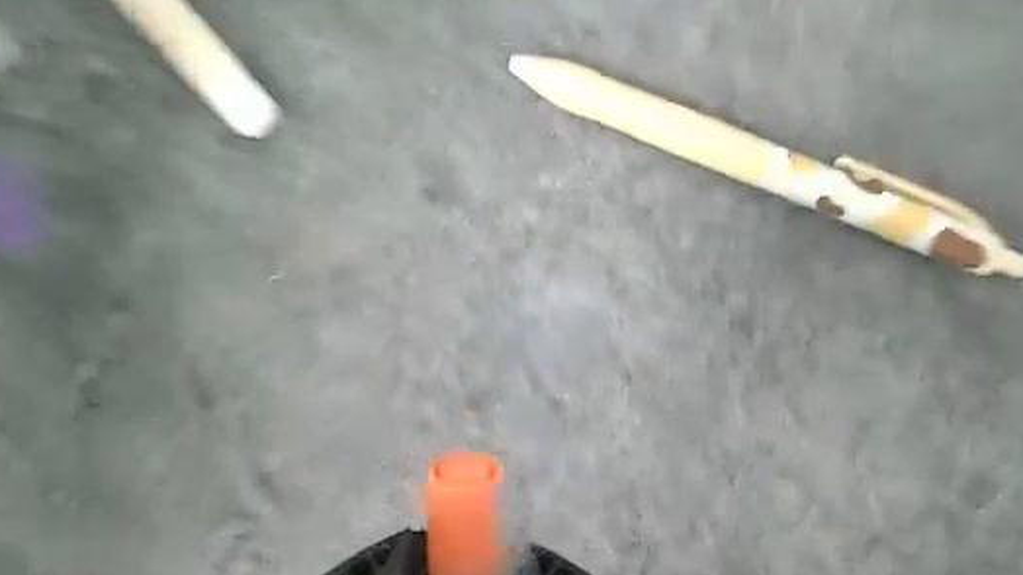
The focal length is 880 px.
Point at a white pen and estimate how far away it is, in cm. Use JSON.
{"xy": [175, 34], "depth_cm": 21.5}
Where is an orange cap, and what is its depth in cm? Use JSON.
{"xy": [466, 519], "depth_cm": 12.0}
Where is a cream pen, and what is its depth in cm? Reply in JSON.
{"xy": [763, 157], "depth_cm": 22.3}
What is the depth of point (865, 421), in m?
0.246
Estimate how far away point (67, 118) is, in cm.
22.2
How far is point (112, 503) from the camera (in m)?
0.246
